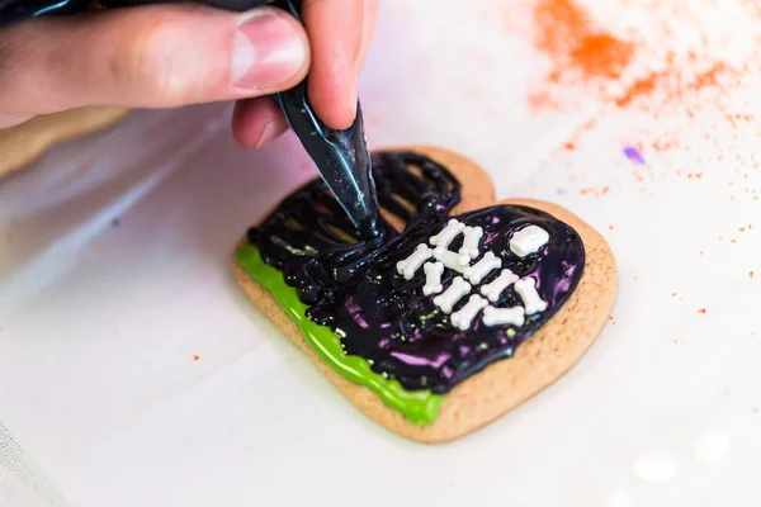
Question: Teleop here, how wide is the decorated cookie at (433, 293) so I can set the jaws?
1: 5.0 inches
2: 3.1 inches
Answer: 2

